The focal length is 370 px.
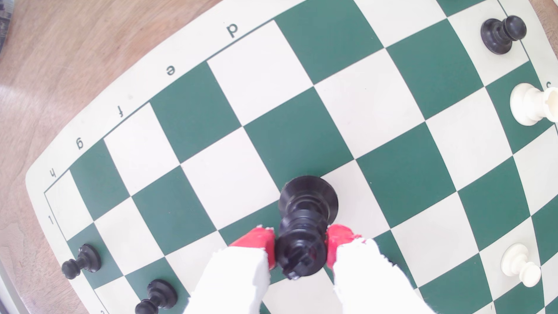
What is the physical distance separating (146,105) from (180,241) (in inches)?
2.89

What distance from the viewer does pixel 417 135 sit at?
156 millimetres

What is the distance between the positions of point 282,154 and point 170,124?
0.058m

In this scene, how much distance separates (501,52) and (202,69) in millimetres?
148

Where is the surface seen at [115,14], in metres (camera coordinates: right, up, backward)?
(-0.096, 0.083, -0.173)

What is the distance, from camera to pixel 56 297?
0.694ft

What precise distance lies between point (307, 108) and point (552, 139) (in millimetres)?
136

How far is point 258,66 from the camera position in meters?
0.163

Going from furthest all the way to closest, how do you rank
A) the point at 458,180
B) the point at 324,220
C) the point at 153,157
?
the point at 153,157 → the point at 458,180 → the point at 324,220

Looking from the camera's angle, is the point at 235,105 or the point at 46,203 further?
the point at 46,203

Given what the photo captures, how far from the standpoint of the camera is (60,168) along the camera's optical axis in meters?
0.191

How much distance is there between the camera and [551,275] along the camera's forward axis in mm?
149

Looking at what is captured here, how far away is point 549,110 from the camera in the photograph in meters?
0.112

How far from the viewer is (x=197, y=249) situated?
18.0 cm

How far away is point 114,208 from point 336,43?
5.81 inches

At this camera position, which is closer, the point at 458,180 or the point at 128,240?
the point at 458,180

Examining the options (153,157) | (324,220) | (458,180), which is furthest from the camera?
(153,157)

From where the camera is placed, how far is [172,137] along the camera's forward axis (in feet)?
0.573

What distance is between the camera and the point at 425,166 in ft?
0.514

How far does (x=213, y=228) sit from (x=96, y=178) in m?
0.078

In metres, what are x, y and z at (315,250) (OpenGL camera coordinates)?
(0.012, -0.031, -0.116)

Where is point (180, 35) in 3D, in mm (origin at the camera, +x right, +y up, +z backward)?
(-50, 61, -168)

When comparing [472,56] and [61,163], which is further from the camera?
[61,163]
